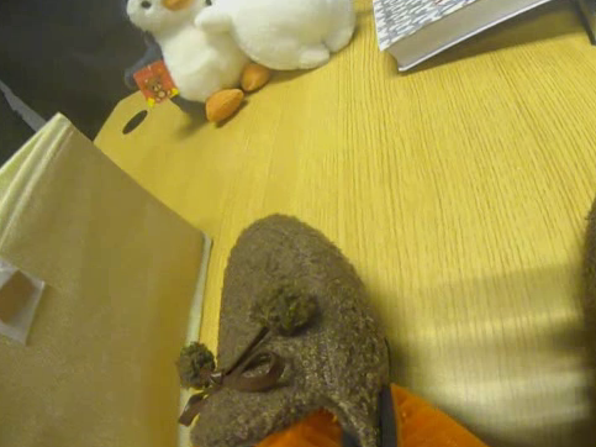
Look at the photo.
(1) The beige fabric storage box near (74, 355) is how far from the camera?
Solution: 7.7 inches or so.
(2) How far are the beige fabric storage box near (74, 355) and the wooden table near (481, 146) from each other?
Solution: Somewhere around 12.2 inches.
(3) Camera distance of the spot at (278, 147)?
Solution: Estimated at 15.0 inches.
